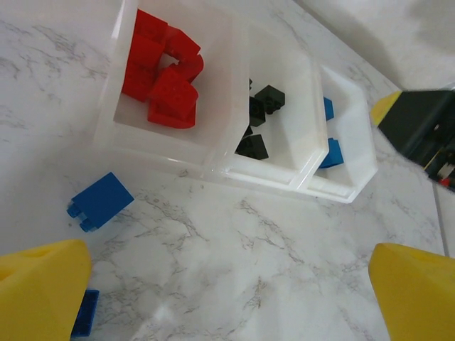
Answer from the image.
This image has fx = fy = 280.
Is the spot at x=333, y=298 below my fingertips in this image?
Yes
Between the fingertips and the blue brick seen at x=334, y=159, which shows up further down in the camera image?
The fingertips
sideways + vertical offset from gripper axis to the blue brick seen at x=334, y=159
Right by 157 mm, then down by 122 mm
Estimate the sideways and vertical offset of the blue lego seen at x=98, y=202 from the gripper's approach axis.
Left by 108 mm, then down by 63 mm
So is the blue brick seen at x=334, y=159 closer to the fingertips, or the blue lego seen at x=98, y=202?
The blue lego
